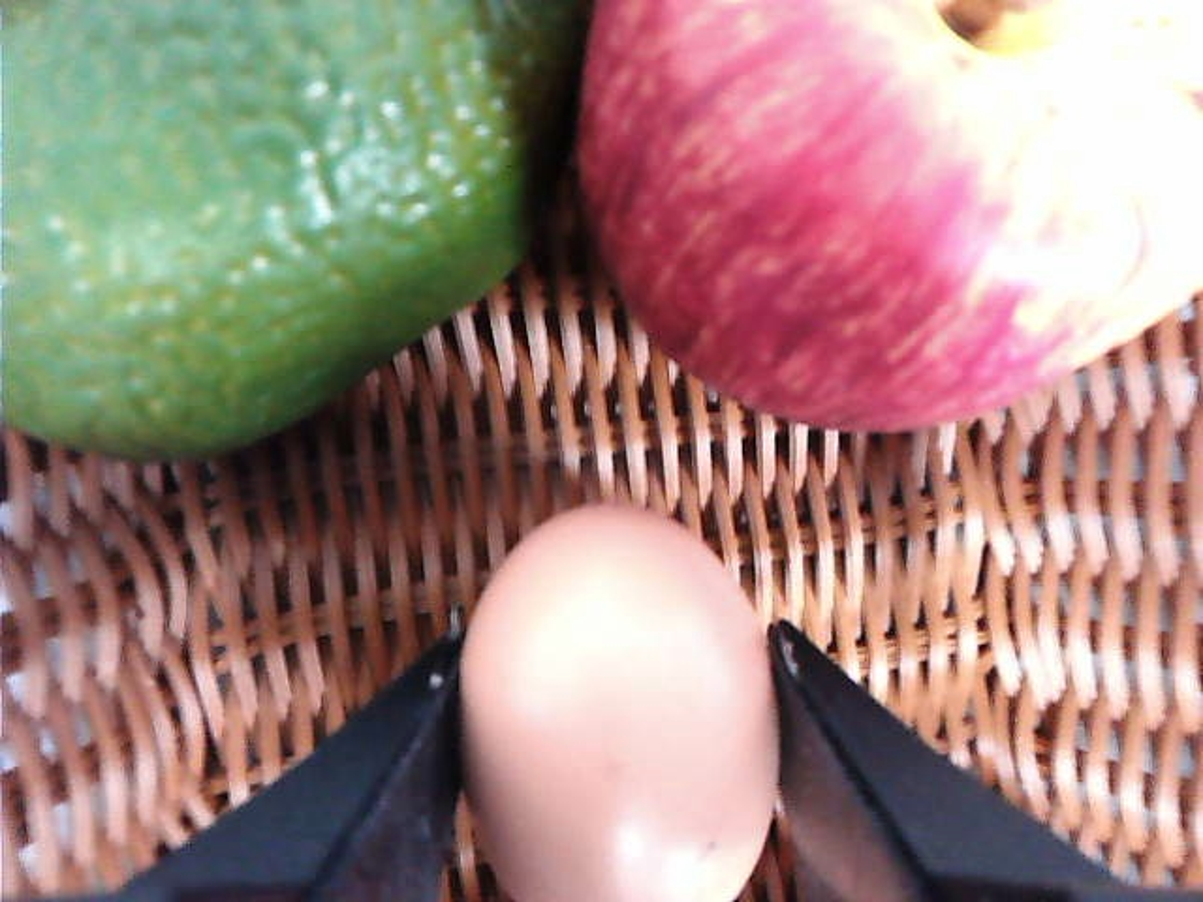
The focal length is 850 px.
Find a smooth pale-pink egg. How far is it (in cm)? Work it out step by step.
Position in the image: (621, 713)
Edges: (463, 703), (773, 703)
Size in pixels = 773 - 463 = 310 px
Physical size ≈ 3.9 cm
Distance = focal length × physical size / size in pixels = 850 × 3.9 / 310 = 10.7 cm
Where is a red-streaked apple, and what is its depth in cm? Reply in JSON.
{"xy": [878, 224], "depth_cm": 6.6}
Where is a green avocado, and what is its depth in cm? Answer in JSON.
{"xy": [260, 188], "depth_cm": 7.8}
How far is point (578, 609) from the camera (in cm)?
10.2
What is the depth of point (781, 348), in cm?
7.7
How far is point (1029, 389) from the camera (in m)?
0.08
